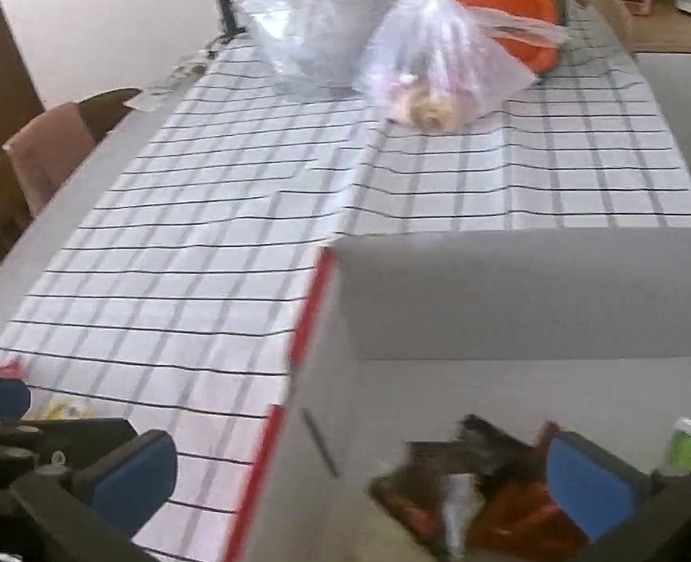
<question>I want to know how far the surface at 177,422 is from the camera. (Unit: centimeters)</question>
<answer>About 42.0 centimeters.</answer>
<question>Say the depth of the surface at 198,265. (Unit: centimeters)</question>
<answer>Maybe 55.9 centimeters.</answer>
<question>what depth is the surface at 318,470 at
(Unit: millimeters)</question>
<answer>That's 324 millimeters.</answer>
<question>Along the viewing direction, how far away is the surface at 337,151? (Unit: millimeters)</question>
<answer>Roughly 646 millimeters from the viewpoint.</answer>
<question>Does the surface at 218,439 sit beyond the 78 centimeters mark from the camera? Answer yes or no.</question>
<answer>no</answer>
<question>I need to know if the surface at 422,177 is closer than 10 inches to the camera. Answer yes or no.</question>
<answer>no</answer>
